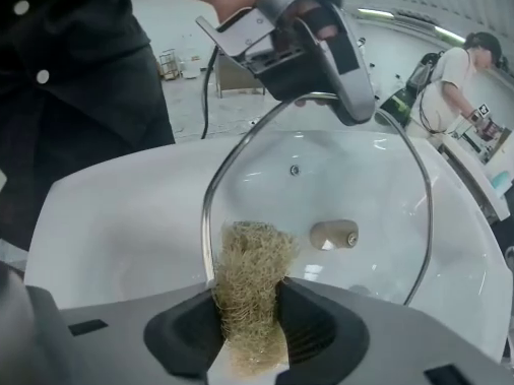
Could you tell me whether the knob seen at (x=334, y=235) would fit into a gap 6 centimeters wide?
yes
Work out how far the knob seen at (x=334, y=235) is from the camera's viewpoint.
About 6.5 inches.
